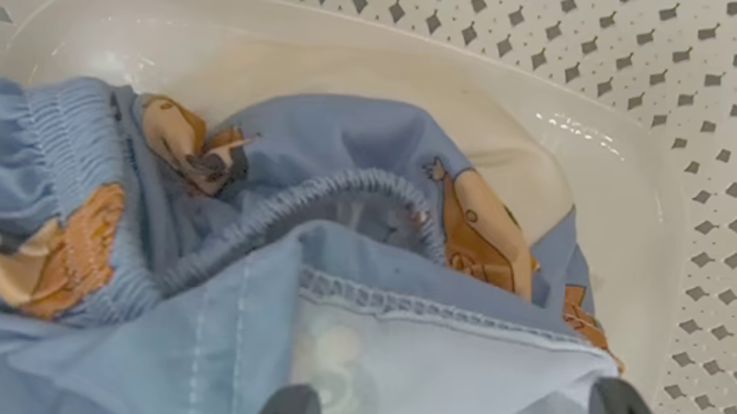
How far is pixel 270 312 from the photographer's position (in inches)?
4.95

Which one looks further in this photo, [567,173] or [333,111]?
[567,173]

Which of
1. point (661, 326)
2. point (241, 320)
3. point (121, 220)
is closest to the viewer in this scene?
point (241, 320)

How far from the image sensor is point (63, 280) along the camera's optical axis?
146mm

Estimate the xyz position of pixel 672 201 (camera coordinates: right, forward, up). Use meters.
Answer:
(0.101, 0.219, 0.002)

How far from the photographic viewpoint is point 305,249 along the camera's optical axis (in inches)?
5.27

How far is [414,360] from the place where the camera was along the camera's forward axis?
13.0 centimetres

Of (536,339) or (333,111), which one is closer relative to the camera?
(536,339)

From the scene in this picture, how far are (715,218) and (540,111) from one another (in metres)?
0.067

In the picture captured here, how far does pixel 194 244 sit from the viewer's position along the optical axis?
0.155 metres

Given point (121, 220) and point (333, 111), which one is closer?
point (121, 220)

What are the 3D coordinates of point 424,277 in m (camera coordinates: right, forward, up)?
(0.011, 0.139, -0.015)

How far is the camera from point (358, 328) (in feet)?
0.425

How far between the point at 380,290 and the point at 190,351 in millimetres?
36

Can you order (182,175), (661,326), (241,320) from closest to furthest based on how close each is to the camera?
(241,320), (182,175), (661,326)

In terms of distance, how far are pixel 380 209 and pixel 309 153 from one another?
25 mm

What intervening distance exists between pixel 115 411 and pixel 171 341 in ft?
0.063

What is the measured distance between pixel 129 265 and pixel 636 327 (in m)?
0.159

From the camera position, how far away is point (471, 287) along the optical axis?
141 mm

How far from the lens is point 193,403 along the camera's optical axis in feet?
0.419

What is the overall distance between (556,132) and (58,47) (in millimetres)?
155

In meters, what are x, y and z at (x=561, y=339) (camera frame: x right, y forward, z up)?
(0.039, 0.134, -0.027)

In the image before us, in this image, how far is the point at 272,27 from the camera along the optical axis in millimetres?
225
